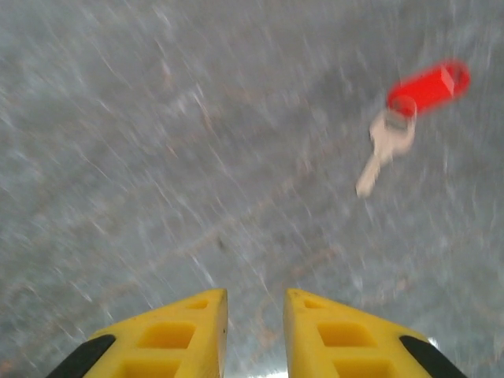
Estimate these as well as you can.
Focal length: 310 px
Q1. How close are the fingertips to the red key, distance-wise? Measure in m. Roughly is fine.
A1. The gap from the gripper tips to the red key is around 0.17 meters.

